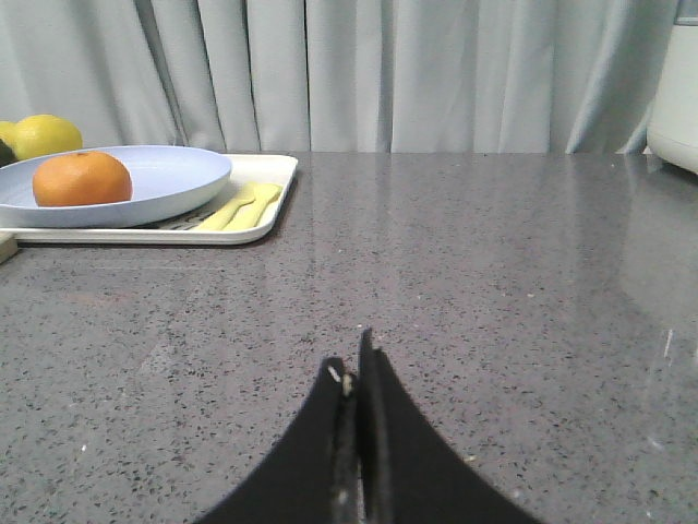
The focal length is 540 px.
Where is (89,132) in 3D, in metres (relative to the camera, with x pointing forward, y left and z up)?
(0.760, 0.359, 0.164)

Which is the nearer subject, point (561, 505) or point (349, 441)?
point (349, 441)

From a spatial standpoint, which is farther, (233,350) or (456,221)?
(456,221)

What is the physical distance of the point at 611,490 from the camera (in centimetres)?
20.9

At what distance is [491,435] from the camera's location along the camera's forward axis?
23.7cm

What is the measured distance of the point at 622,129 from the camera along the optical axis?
73.9cm

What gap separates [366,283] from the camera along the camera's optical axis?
1.220 feet

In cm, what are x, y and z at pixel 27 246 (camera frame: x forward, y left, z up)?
(43.4, 25.5, 0.3)

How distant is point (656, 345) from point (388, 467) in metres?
0.285

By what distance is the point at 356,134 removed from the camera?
0.760m

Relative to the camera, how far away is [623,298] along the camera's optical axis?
1.155 ft

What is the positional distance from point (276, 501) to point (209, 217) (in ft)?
1.382

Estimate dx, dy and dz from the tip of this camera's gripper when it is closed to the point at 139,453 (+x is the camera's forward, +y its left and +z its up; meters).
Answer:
(0.110, 0.090, -0.054)

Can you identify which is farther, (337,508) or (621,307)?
(621,307)

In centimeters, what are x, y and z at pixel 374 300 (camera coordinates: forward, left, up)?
(34.9, -1.9, -3.3)

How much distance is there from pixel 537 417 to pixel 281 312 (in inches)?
6.27

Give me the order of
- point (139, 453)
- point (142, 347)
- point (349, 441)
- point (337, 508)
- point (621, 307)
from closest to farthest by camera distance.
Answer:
point (337, 508) < point (349, 441) < point (139, 453) < point (142, 347) < point (621, 307)

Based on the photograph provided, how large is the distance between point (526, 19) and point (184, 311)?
0.562m

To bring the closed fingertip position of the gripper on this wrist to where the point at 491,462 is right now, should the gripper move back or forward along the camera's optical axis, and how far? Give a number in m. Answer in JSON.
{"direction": "forward", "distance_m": 0.106}

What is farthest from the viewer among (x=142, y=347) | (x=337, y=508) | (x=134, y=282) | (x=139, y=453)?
(x=134, y=282)

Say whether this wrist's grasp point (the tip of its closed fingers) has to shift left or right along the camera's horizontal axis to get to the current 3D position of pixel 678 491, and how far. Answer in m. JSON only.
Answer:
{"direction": "right", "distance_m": 0.125}

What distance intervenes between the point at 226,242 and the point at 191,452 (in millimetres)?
220

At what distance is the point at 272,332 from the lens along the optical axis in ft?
1.029

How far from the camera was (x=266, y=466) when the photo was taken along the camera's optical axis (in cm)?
7.4

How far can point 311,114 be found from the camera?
0.737 metres

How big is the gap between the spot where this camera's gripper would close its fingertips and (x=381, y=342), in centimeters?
18.9

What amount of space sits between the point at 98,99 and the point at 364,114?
0.365m
